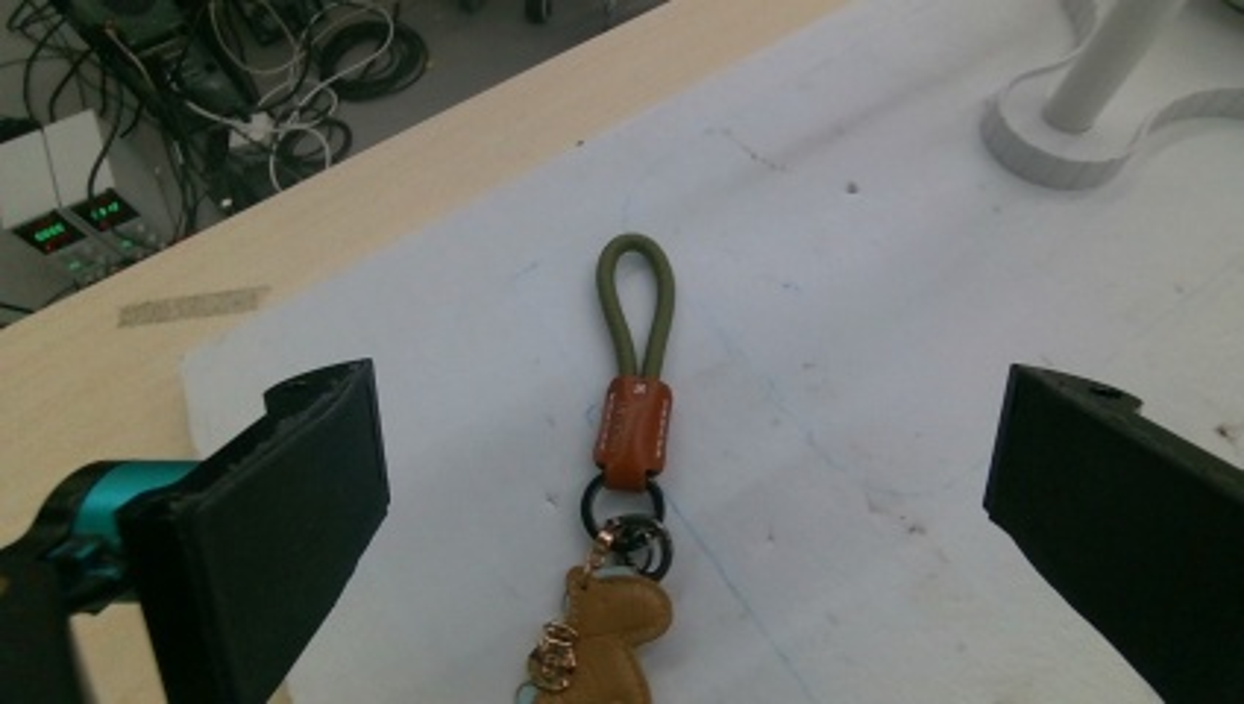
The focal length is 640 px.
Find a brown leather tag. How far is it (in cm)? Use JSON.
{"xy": [629, 456], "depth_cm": 21.1}
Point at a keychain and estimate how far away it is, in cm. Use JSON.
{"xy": [585, 670], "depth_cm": 18.8}
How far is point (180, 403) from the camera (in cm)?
26.3
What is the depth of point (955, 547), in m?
0.20
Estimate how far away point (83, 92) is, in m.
1.30
